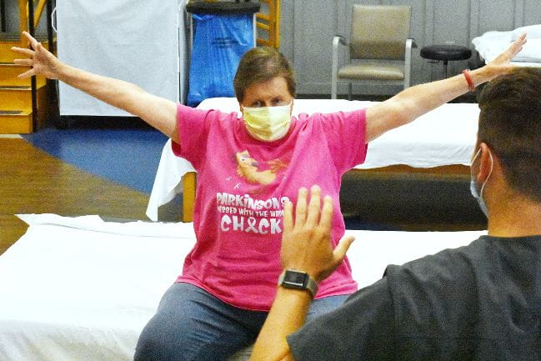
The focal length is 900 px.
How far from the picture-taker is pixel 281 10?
8266 millimetres

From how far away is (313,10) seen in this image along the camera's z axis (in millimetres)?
8266

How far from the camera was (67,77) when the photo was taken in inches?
97.3

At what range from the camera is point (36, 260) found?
9.53 feet

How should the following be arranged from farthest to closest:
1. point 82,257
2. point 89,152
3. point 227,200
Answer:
point 89,152
point 82,257
point 227,200

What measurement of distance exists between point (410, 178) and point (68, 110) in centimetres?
281

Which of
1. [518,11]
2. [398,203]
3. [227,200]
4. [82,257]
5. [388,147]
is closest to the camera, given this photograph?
[227,200]

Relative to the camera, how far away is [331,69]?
838 centimetres

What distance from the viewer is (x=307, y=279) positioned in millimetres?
1366

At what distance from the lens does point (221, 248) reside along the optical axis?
232 cm

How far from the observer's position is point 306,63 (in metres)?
8.38

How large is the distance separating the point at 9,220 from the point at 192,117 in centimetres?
252

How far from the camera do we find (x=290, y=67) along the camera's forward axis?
8.13 feet

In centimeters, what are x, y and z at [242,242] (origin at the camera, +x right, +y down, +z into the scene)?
(-7, 16, 230)

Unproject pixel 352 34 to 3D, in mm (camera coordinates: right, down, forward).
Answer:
(674, -1203, 7441)

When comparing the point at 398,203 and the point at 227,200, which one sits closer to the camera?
the point at 227,200

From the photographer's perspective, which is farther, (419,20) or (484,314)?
(419,20)

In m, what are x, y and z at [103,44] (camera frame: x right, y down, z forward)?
(-1.29, -1.05, 6.98)

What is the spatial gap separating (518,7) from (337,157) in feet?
20.7

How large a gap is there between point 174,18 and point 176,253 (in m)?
4.23

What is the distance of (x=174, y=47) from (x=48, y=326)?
477cm

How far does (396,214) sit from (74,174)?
6.65 ft
